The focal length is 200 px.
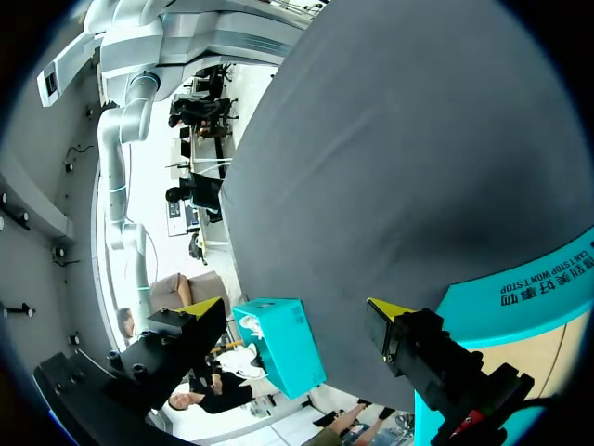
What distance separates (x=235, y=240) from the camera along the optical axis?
100.0cm

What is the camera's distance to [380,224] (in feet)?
0.98

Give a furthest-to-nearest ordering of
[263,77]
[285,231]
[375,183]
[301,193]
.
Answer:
1. [263,77]
2. [285,231]
3. [301,193]
4. [375,183]

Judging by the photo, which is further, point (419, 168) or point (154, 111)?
point (154, 111)

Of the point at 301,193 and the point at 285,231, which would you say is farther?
the point at 285,231

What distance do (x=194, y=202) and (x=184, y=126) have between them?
2379 millimetres

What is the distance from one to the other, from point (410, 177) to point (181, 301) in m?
1.29

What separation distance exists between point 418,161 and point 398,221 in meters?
0.10

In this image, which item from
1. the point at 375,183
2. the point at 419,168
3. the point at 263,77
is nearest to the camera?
the point at 419,168

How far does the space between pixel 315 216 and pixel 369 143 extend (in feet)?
0.67

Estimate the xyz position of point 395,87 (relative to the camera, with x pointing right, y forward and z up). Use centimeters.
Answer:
(15.7, 21.8, 21.8)

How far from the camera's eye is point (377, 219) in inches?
11.97

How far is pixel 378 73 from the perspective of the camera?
23.2 centimetres

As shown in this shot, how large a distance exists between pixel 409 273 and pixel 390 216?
0.317 ft

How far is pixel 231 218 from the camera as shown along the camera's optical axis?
0.99 meters

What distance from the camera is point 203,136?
2958 mm

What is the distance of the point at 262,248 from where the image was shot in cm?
70.6

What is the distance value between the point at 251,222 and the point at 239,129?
104.37 inches

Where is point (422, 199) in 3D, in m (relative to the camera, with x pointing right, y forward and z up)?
(0.179, 0.232, 0.040)

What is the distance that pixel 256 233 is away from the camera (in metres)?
0.73

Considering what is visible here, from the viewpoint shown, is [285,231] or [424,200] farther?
[285,231]

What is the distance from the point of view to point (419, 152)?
0.725 ft

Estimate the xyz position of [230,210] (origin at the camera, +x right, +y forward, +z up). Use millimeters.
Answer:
(-339, 989, 90)
